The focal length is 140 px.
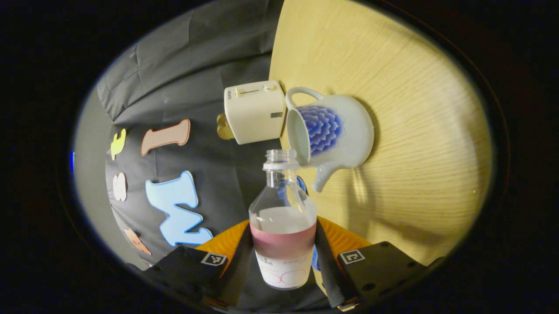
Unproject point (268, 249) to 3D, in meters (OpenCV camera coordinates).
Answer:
(-0.010, 0.090, 0.098)

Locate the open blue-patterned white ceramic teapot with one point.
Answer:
(332, 131)

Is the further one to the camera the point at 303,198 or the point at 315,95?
the point at 315,95

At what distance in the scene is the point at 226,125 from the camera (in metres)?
0.39

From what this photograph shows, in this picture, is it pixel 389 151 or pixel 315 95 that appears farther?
pixel 315 95

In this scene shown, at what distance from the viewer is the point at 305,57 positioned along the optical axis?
18.3 centimetres

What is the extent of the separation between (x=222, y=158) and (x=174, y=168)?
0.772ft

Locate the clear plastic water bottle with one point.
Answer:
(284, 231)

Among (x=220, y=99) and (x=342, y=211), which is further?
(x=220, y=99)

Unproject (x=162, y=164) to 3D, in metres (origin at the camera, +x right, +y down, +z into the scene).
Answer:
(-0.528, 0.026, 0.462)

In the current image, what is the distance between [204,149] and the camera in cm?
50.2

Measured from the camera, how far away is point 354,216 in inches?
7.00

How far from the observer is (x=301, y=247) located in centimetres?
9.7

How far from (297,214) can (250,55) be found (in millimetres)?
636

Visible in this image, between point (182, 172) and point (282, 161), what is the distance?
534 millimetres

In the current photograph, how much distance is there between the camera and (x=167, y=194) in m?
0.43

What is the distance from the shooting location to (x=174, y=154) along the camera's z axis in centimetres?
48.1

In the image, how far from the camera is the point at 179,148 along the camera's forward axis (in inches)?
19.28

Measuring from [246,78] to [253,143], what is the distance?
0.33 m
